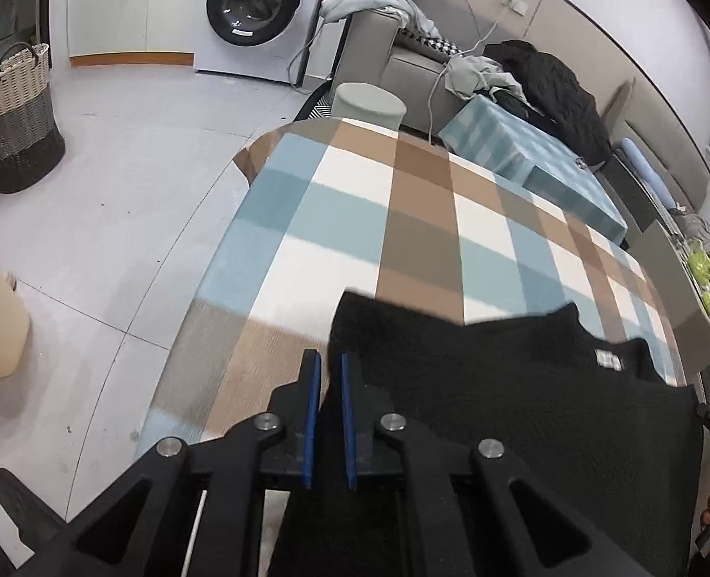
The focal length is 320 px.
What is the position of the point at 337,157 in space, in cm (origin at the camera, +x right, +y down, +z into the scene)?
(-1.6, -12.3, 28.4)

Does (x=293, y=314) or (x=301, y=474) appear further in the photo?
(x=293, y=314)

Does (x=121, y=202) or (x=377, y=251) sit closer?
(x=377, y=251)

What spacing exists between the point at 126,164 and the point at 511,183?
1157mm

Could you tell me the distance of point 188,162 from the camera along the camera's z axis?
3.051 feet

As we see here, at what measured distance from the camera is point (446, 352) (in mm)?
174

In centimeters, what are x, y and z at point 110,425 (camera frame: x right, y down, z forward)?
(-48.8, 28.5, 46.1)

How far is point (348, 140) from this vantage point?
30.9 cm

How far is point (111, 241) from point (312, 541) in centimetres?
90.2

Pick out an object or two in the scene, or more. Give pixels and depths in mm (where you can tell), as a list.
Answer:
- round stool (367, 105): 1069 mm
- checked table (341, 202): 249 mm
- black knit sweater (495, 393): 167 mm
- woven basket (12, 125)
- washing machine (253, 11): 1089 mm

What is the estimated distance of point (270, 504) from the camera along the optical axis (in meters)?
0.12

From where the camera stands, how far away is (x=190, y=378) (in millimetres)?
142

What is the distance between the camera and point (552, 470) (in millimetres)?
147

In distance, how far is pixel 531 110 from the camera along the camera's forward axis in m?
1.13

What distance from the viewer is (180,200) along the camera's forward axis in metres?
0.83

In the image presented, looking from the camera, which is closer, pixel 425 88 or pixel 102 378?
pixel 102 378

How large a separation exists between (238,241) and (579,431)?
0.27 meters

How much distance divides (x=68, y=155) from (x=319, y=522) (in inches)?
56.63
